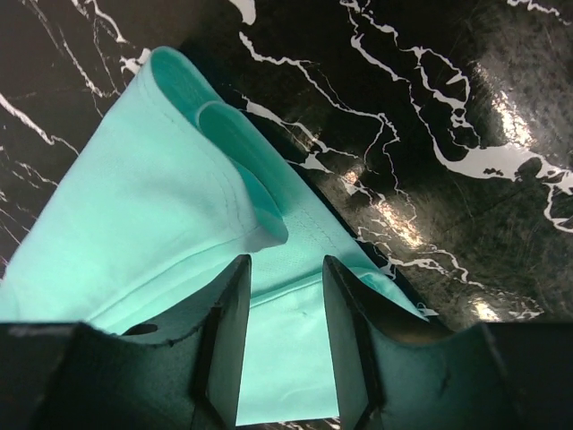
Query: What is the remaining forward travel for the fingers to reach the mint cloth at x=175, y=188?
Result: Estimated 4.0 cm.
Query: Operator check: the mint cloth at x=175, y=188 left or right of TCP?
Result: Left, as far as I can tell.
